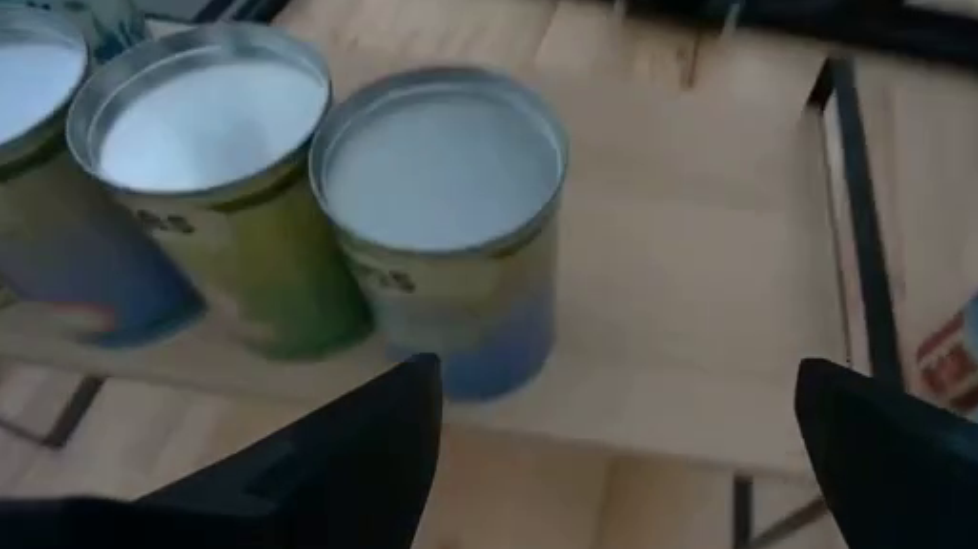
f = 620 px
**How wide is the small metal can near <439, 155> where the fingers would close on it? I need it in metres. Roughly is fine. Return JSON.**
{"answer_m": 0.06}

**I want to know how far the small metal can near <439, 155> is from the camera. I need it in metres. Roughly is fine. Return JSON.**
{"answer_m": 0.17}

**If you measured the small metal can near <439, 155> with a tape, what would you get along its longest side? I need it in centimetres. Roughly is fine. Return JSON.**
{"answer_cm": 11}

